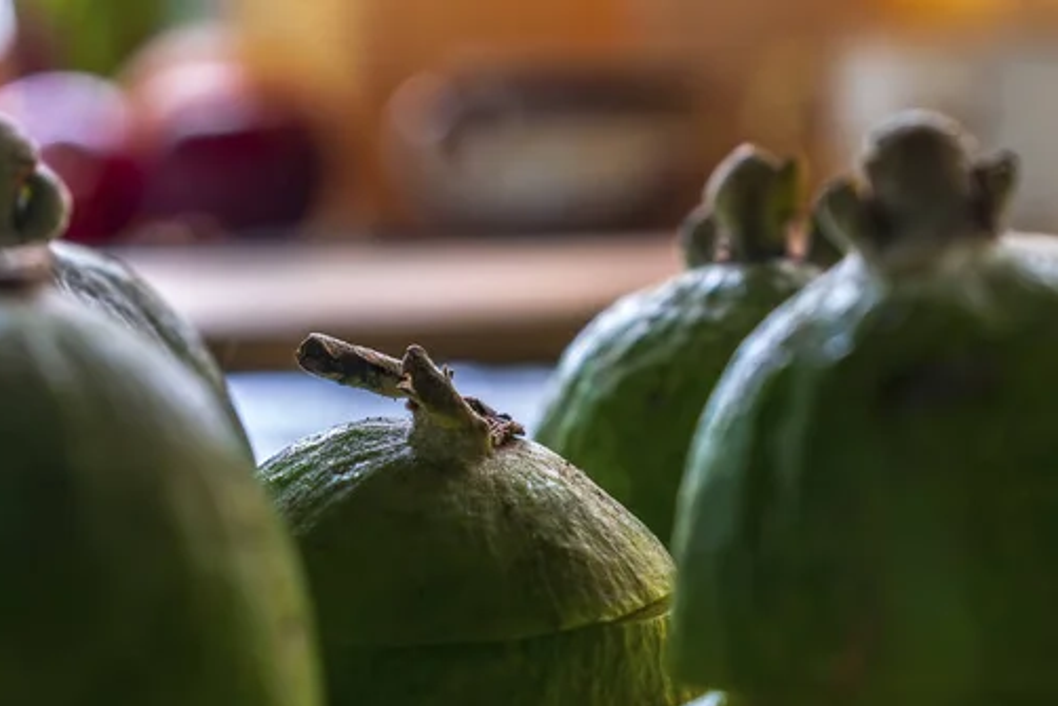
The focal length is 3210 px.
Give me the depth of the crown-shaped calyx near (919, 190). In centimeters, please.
I'd estimate 23.1 cm.
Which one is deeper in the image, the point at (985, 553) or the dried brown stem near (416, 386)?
The dried brown stem near (416, 386).
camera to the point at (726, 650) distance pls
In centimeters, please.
Roughly 23.0 cm.
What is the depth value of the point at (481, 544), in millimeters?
That's 262 mm.
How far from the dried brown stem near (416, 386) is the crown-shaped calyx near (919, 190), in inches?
~2.0 in
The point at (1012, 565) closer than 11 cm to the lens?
No
